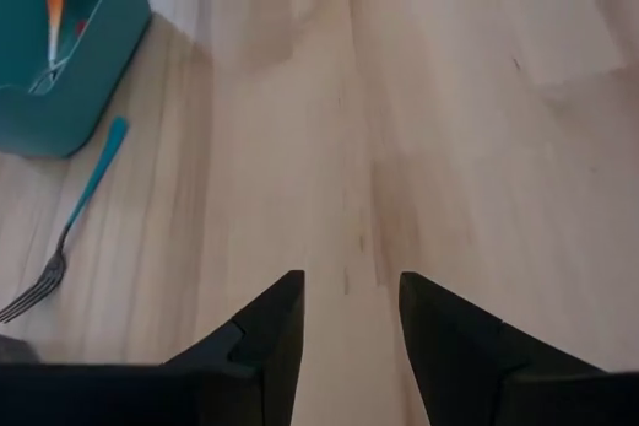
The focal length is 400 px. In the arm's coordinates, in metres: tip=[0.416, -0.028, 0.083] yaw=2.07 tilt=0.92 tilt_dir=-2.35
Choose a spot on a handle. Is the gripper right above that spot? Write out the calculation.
Handle: at (119, 128)
Going straight down, the gripper lands at: (415, 354)
Error right in the picture ≈ -0.213 m
Error up in the picture ≈ 0.192 m
Picture right, in the arm's axes = (cos(yaw), sin(yaw)) = (cos(2.07), sin(2.07)) = (-0.479, 0.878)
Picture up, in the arm's axes = (-sin(yaw), cos(yaw)) = (-0.878, -0.479)
Move = error right × picture right + error up × picture up = -0.213 × (-0.479, 0.878) + 0.192 × (-0.878, -0.479) = (-0.067, -0.279) m
Target = tip + move = (0.416, -0.028) + (-0.067, -0.279) = (0.349, -0.307) m
Distance to move = √((-0.067)² + (-0.279)²) = 0.287 m
Lined up (within 0.02 m)? 0.287 ≥ 0.02, so no
